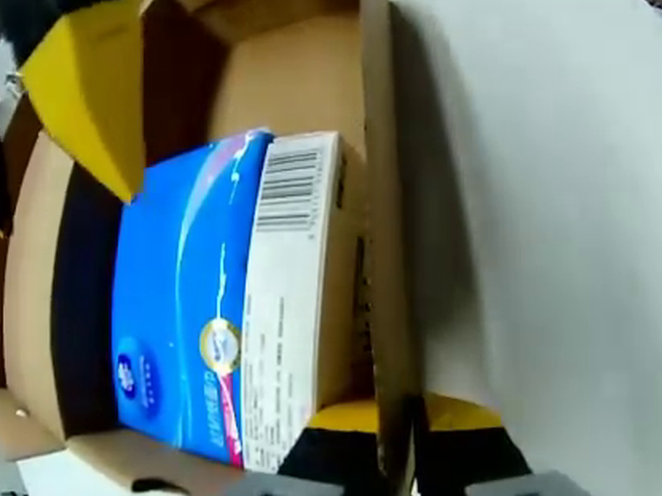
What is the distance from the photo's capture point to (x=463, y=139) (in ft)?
0.53

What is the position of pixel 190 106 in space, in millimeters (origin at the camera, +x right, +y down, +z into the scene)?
(-116, -109, 234)

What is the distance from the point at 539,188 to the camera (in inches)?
5.56

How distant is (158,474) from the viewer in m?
0.10

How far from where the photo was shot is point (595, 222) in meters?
0.13

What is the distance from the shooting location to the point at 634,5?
0.431ft

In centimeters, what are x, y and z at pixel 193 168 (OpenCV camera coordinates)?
(-6.4, -3.6, 14.2)

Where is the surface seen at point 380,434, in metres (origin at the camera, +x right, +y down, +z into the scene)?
(0.009, 0.042, 0.067)

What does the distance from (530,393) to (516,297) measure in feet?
0.15

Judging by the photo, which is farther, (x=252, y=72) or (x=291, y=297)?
(x=252, y=72)

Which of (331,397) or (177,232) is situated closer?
(331,397)

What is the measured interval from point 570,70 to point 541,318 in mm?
152

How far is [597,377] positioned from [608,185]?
0.324ft

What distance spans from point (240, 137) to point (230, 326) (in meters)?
0.08

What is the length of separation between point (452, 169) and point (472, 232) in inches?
1.36

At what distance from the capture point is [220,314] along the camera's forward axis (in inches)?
4.68

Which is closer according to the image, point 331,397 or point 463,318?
point 331,397

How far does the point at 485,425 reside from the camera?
77mm

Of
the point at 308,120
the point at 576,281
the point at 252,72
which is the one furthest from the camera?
the point at 252,72

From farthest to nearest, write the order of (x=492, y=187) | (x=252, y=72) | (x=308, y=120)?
1. (x=252, y=72)
2. (x=308, y=120)
3. (x=492, y=187)

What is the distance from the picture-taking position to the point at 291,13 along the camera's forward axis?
8.57 inches

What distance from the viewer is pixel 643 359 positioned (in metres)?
0.10

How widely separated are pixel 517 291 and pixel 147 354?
17.1 centimetres
